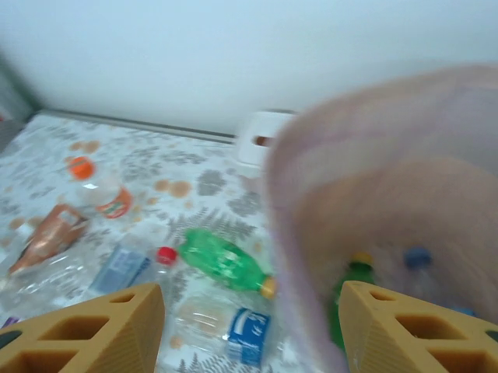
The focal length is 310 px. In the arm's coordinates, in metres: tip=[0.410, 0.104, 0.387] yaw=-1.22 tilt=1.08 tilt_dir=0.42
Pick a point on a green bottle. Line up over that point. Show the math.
Green bottle: pixel (359, 274)
Where the gripper would land: below the picture
Gap right in the picture ≈ 0.101 m
Gap up in the picture ≈ 0.111 m
Picture right, in the arm's axes = (cos(yaw), sin(yaw)) = (cos(-1.22), sin(-1.22)) = (0.344, -0.939)
Picture up, in the arm's axes = (-sin(yaw), cos(yaw)) = (0.939, 0.344)
Move = gap right · picture right + gap up · picture up = 0.101 · (0.344, -0.939) + 0.111 · (0.939, 0.344) = (0.139, -0.057) m
Target = tip + move = (0.410, 0.104) + (0.139, -0.057) = (0.549, 0.047) m
Length of the move = √(0.139² + (-0.057)²) = 0.150 m
Lined up already (within 0.02 m)? 0.150 ≥ 0.02, so no
